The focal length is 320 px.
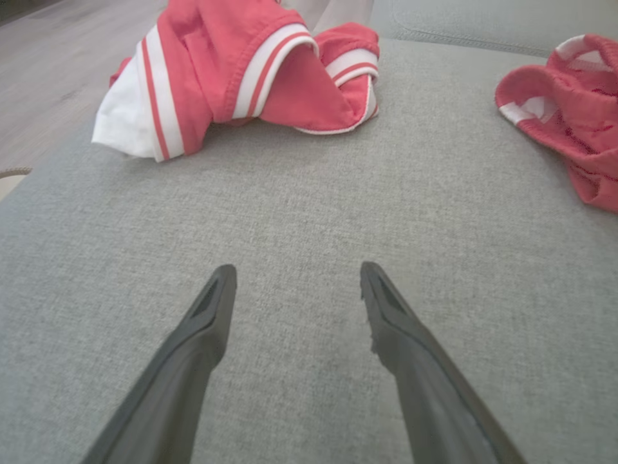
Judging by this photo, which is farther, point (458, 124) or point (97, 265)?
point (458, 124)

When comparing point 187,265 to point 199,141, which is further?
point 199,141

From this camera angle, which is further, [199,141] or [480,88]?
[480,88]

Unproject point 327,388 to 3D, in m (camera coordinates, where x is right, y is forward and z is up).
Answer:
(0.007, 0.118, -0.060)

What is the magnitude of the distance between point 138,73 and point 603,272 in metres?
0.262

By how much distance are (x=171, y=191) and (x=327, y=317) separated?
0.113 metres

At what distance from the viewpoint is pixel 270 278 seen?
14.4 cm

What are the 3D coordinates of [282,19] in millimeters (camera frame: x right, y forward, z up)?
(-14, 175, 117)

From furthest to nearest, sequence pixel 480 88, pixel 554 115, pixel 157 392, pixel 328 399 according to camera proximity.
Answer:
pixel 480 88, pixel 554 115, pixel 328 399, pixel 157 392

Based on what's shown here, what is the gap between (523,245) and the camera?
156 millimetres

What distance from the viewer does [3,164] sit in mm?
746

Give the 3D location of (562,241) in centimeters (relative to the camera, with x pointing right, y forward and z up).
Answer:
(12.5, 15.7, -0.5)

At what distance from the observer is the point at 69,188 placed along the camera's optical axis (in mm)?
185

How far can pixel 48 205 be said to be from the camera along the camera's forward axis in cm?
17.7

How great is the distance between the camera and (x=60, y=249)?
6.08 inches

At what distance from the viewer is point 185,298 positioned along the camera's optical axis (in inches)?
5.42

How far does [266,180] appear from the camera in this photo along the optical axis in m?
0.181

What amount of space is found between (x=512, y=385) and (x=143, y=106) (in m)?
0.222

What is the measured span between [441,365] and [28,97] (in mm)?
1390

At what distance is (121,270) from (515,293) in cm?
18.2

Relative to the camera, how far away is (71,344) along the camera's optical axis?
0.126 m

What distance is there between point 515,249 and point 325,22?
68.66 inches

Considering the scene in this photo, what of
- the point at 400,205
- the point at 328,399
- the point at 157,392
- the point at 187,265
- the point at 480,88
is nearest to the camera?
the point at 157,392
